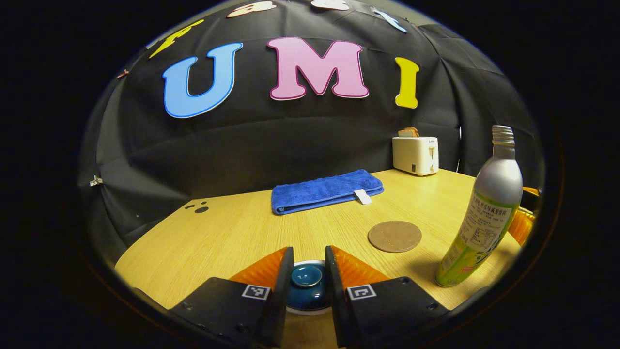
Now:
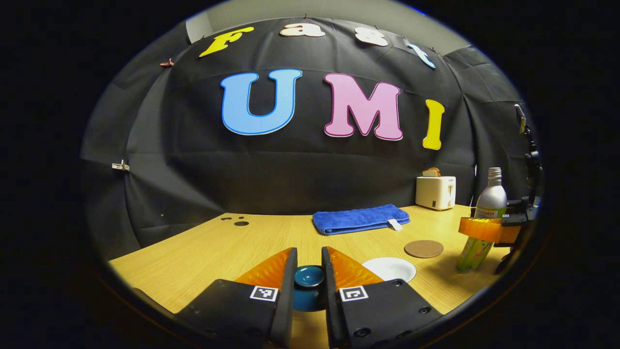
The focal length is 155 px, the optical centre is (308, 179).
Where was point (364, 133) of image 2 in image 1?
[319, 92]
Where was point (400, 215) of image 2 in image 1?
[370, 183]
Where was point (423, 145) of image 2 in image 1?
[395, 103]
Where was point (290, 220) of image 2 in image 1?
[250, 199]
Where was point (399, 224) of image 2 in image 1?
[368, 195]
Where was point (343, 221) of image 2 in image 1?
[300, 196]
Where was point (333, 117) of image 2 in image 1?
[279, 80]
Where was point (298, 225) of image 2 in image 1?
[256, 204]
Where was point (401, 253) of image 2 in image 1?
[363, 242]
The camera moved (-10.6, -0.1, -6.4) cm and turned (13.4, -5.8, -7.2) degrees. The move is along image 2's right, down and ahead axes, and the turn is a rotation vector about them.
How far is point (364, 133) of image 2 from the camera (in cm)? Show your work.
Match in image 1: (319, 92)
Lens distortion: too large to triangulate
Estimated depth ≈ 57.9 cm
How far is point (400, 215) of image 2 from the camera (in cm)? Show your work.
Match in image 1: (370, 183)
Lens distortion: too large to triangulate
Estimated depth ≈ 48.3 cm
